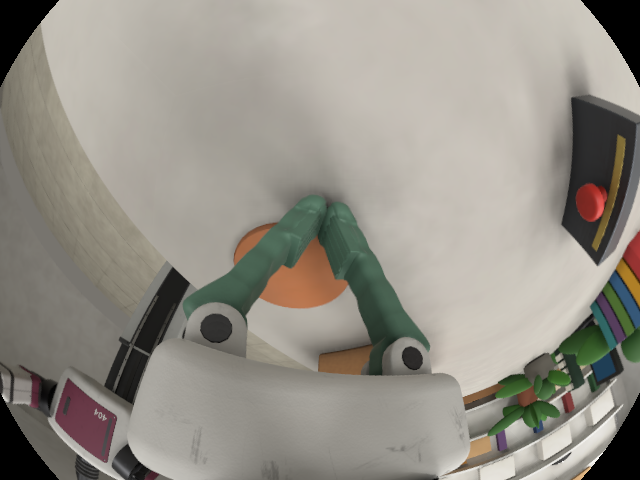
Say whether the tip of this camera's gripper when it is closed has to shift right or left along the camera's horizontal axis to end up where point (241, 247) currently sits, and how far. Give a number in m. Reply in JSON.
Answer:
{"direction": "left", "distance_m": 0.062}

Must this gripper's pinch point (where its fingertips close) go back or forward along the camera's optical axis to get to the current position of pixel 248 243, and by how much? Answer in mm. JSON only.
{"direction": "forward", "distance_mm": 19}

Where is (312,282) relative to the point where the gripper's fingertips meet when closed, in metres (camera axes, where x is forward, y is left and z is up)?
(0.041, 0.008, -0.050)

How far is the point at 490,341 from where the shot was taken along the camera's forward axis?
29.5cm

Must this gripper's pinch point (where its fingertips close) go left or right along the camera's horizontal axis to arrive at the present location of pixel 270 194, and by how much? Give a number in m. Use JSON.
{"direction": "left", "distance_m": 0.033}

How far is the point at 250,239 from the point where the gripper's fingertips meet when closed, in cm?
5.7

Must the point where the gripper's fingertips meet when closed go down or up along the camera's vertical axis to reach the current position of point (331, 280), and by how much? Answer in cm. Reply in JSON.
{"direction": "down", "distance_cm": 4.8}

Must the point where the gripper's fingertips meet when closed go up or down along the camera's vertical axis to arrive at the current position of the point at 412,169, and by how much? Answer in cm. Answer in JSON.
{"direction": "up", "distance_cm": 2.9}

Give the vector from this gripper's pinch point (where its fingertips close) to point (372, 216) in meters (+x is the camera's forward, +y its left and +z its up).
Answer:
(0.006, -0.034, 0.001)

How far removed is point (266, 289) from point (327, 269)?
2.43 inches

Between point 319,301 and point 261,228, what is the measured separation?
0.09 metres

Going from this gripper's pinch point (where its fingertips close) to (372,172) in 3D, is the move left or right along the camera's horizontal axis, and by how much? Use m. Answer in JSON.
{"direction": "right", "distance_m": 0.030}

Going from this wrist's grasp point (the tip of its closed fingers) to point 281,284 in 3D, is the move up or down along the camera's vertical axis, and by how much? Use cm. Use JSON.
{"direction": "down", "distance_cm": 5.3}

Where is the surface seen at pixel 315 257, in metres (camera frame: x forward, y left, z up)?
(0.158, 0.003, -0.013)

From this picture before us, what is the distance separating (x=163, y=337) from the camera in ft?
1.65

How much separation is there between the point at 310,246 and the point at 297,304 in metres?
0.07

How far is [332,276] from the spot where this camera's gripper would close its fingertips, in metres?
0.06

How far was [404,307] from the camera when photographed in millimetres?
206

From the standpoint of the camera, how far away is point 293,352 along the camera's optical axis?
0.956 ft

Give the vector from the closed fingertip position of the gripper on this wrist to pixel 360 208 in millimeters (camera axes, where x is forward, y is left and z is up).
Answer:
(2, -25, 6)
